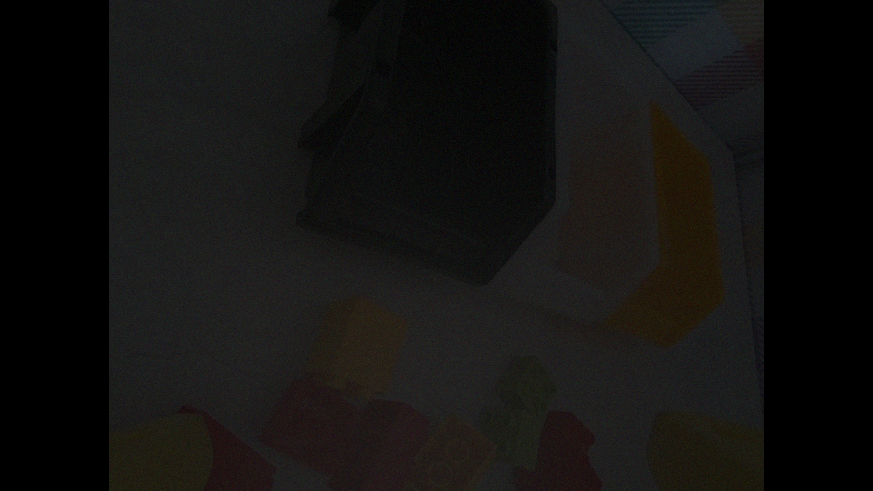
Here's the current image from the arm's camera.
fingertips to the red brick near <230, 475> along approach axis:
4.4 cm
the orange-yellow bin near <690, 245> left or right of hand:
Right
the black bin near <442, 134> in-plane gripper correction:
Right: 1.2 cm, up: 2.3 cm
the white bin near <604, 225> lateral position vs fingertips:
Right: 14.0 cm
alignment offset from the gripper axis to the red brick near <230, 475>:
Left: 7.3 cm, down: 6.7 cm
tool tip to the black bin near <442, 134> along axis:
24.6 cm
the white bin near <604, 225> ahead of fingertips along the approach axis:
25.4 cm
